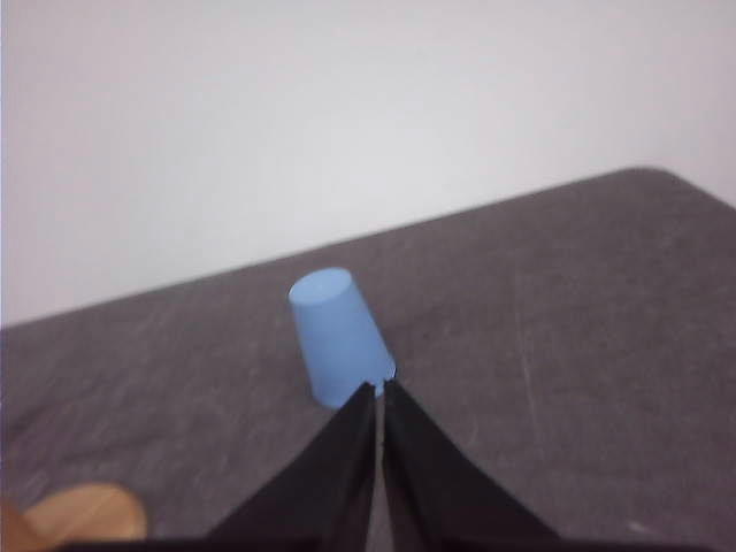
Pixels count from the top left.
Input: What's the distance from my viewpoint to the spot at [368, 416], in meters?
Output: Roughly 0.105 m.
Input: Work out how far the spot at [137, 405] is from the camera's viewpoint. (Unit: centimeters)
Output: Somewhere near 55.2 cm.
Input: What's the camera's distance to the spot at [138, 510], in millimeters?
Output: 415 mm or so.
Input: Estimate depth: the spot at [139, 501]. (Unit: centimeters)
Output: The depth is 43.2 cm.
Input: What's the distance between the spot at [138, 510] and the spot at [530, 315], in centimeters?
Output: 38.5 cm
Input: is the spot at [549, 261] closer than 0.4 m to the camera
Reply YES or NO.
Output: NO.
